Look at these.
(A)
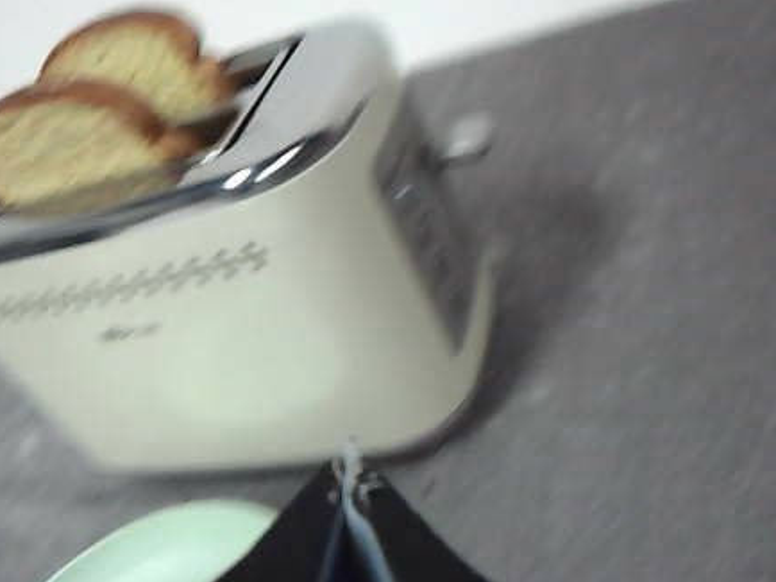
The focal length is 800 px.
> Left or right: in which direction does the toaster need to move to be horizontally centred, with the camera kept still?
Right.
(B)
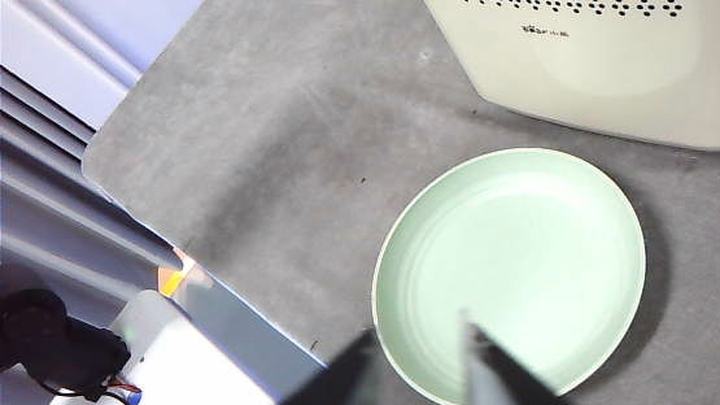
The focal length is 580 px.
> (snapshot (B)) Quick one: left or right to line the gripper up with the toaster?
Right.
